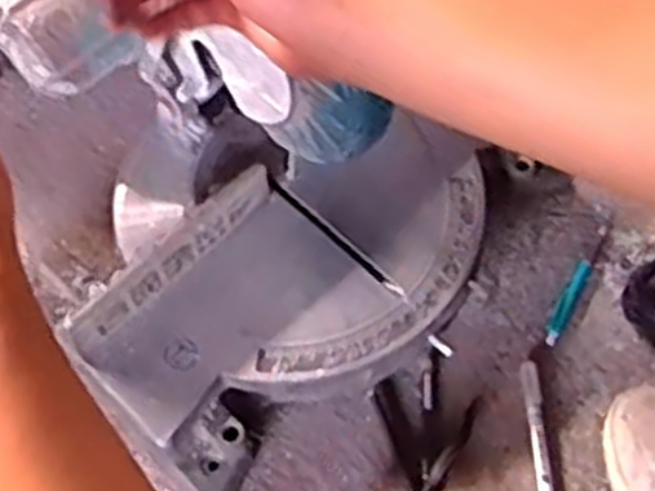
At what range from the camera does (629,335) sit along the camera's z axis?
95.6cm

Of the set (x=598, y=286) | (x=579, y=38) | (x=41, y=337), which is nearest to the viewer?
(x=41, y=337)

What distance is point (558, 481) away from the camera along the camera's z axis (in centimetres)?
88.8

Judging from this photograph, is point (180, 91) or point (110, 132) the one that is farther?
point (110, 132)

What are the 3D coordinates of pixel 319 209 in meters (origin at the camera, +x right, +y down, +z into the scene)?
(-0.007, -0.031, 0.908)

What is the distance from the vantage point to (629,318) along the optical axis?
3.138 feet

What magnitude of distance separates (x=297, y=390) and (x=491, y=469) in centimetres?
18.5

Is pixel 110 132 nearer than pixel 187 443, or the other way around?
pixel 187 443

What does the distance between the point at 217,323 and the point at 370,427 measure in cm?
16.9

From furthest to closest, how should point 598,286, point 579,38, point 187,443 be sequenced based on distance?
1. point 598,286
2. point 187,443
3. point 579,38

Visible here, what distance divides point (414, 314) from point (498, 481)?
165mm

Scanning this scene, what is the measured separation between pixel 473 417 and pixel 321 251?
0.203 m

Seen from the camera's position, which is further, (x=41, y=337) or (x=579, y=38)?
(x=579, y=38)

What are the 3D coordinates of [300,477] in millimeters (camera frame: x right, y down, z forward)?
(-24, 203, 891)

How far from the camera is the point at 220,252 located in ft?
2.930

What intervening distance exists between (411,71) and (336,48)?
0.035m

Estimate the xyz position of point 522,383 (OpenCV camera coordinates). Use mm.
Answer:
(177, 125, 930)

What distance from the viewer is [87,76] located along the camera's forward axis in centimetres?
83.6

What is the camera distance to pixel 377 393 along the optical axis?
36.20 inches

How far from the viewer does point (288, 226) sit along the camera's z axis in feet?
2.995

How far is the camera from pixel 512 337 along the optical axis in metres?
0.951

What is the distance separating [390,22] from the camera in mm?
443
